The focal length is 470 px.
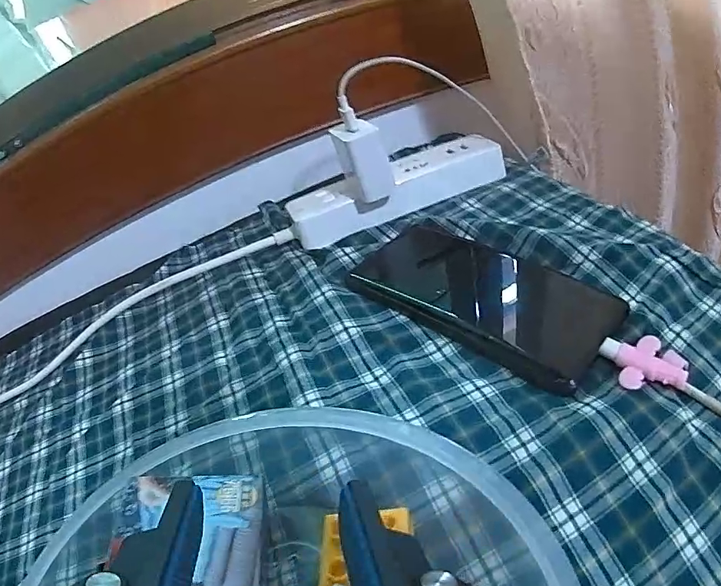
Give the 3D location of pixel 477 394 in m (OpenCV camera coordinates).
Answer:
(0.056, 0.045, 0.212)

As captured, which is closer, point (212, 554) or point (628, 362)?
point (212, 554)

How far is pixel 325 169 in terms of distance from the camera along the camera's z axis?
46.3cm

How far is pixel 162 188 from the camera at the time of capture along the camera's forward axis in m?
0.413

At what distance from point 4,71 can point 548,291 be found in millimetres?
1628

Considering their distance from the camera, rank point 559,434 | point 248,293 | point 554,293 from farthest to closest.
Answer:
point 248,293 > point 554,293 > point 559,434

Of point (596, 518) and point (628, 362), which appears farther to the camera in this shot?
point (628, 362)

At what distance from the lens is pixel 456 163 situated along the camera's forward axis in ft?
1.201

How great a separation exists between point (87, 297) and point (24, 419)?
0.162 m

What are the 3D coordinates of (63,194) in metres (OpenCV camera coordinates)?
(-0.271, -0.104, 0.375)

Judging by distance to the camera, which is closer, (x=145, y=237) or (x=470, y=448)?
(x=470, y=448)

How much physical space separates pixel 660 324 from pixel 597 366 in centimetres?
5.0

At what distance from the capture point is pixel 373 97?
44.5 centimetres

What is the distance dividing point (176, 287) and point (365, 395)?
224mm

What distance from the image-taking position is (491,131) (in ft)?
1.601

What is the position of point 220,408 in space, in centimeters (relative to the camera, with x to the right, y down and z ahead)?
(-7.7, 6.4, 24.8)

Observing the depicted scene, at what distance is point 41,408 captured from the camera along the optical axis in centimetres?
28.8

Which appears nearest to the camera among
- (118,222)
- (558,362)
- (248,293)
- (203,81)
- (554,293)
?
(558,362)

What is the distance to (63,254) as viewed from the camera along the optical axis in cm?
40.2

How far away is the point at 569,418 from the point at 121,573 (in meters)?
0.180

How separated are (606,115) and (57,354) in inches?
21.98

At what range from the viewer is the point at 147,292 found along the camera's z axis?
35.2 centimetres

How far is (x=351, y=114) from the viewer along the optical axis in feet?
1.038
